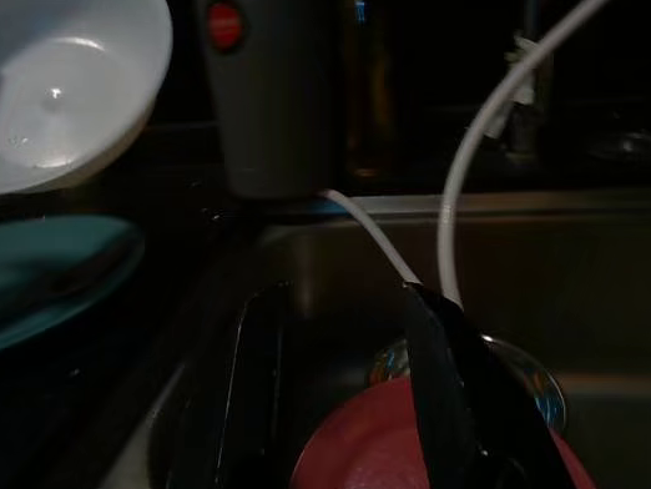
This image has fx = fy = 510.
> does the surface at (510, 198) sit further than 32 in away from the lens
Nope.
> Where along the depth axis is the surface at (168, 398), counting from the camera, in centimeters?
The surface at (168, 398) lies at roughly 27.2 cm from the camera.
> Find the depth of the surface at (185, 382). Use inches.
The camera sees the surface at (185, 382) at a depth of 11.4 in.
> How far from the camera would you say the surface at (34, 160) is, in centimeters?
The surface at (34, 160) sits 26.2 cm from the camera.
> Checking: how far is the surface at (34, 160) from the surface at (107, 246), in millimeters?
The distance separating the surface at (34, 160) and the surface at (107, 246) is roughly 105 mm.
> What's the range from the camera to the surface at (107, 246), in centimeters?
The range from the camera to the surface at (107, 246) is 35.6 cm.
